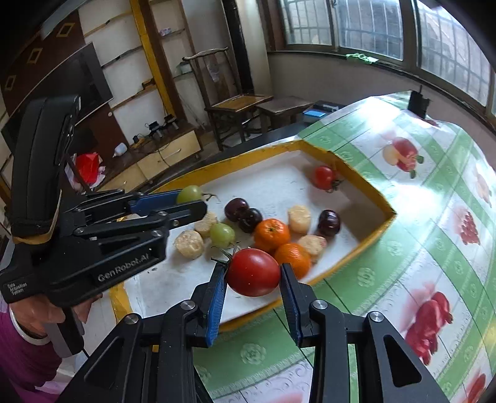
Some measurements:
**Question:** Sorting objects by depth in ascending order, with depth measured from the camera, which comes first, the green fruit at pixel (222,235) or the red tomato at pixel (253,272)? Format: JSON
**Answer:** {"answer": "the red tomato"}

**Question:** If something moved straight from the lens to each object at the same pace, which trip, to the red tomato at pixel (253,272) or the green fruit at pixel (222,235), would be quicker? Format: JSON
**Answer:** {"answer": "the red tomato"}

